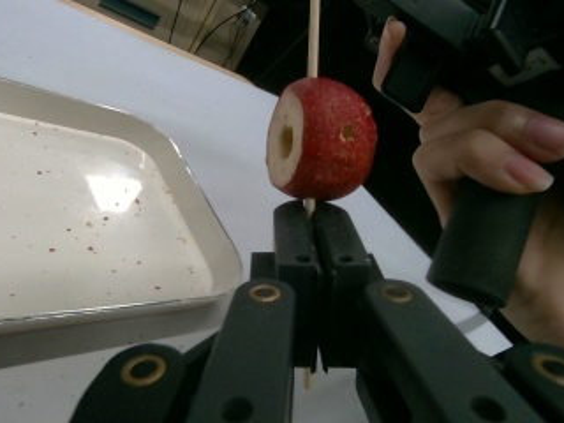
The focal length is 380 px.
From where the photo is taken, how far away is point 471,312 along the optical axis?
0.397m

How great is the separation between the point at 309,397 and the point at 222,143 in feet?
0.780

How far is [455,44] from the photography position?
142 millimetres

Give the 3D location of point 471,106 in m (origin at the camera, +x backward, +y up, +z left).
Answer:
(-0.130, 0.035, -0.063)

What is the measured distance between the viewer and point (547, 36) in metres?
0.121

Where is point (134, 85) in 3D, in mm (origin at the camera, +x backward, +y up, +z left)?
(-334, 112, 131)

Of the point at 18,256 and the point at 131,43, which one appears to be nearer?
the point at 18,256

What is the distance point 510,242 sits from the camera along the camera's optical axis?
4.48 inches

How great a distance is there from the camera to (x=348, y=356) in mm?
77

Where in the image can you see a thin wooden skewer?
(314, 34)

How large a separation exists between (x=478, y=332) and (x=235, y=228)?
264mm

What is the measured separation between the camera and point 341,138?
0.285 ft

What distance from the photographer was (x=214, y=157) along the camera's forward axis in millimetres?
321

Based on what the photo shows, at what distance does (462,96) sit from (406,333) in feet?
0.410

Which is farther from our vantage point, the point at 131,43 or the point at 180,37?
the point at 180,37

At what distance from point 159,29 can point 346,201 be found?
48.47 inches

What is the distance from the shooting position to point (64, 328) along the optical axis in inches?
5.48

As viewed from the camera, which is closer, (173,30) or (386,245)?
(386,245)
